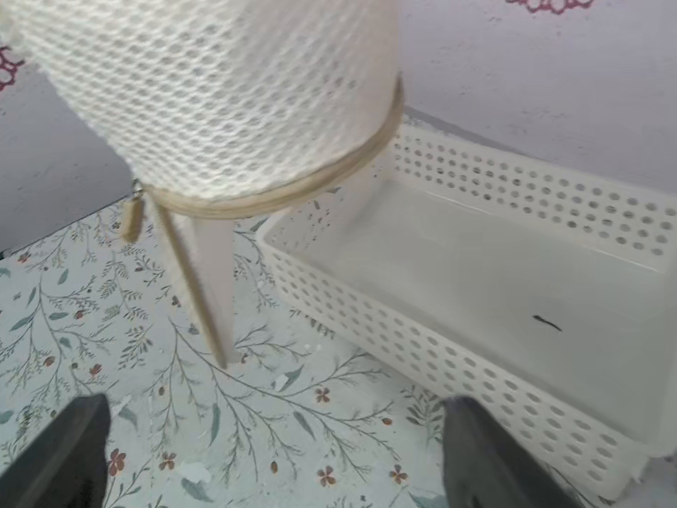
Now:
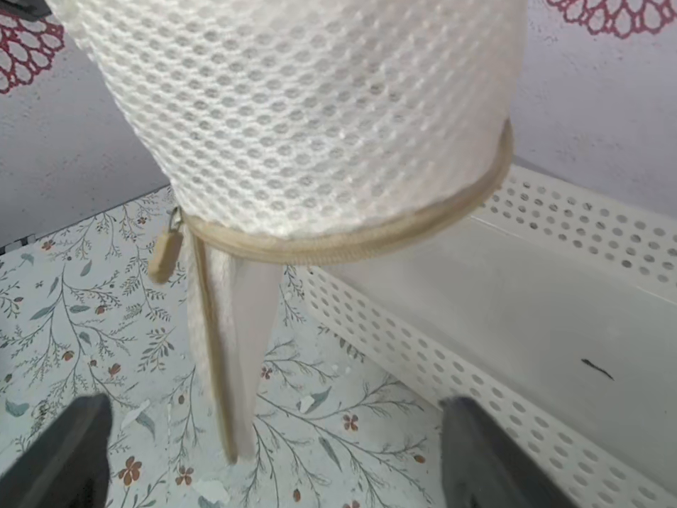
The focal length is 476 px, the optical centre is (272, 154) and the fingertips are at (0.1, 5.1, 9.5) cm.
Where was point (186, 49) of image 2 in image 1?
[117, 60]
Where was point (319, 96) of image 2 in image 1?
[225, 89]
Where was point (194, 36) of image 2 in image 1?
[121, 50]
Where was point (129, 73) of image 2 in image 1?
[75, 82]
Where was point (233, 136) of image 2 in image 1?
[165, 123]
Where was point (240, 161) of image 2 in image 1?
[174, 142]
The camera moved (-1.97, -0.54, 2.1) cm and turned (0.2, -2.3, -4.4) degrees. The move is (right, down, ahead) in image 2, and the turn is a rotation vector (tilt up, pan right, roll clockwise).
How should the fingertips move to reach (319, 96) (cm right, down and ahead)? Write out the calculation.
In image 1: (225, 89)
Lens distortion: small
Without the rotation = (225, 89) rotated by (-0.2, 2.3, 4.4) degrees = (249, 88)
Shift in x = 249 − 319 = -70 px
Pixels from centre = 249 − 272 = -23 px
Depth = (focal length × move right − pixels from centre × move ahead) / shift = (476 × (-1.97) − (-23) × 2.1) / (-70) = (-937.72 − (-48.3)) / (-70) = -889.42 / (-70) = 12.7 cm
Right of the camera = (x − centre x) × depth / focal length = (319 − 272) × 12.7 / 476 = 1.3 cm
Down from the camera = (y − centre y) × depth / focal length = (96 − 154) × 12.7 / 476 = -1.5 cm
From the fingertips = (right, down, depth) − fingertips = (1.3, -1.5, 12.7) − (0.1, 5.1, 9.5) = (1.2, -6.6, 3.2) cm
Between the fingers? no
